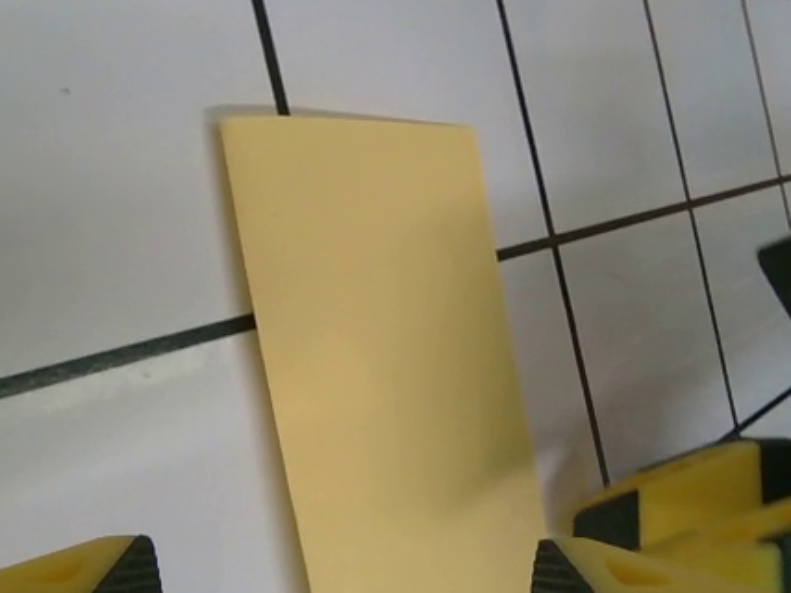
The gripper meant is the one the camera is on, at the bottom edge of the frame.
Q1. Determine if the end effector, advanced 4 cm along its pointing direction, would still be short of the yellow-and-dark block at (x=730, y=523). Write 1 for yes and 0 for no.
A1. 1

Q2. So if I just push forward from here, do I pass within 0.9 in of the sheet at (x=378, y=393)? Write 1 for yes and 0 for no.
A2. 0

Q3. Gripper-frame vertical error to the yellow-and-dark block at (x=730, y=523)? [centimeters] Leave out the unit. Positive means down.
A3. 4.5

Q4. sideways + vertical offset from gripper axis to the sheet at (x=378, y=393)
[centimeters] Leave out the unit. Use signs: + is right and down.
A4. 1.0, 3.7

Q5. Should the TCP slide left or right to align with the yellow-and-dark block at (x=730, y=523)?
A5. right

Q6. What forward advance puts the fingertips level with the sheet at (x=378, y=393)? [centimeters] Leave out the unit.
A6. 9.7

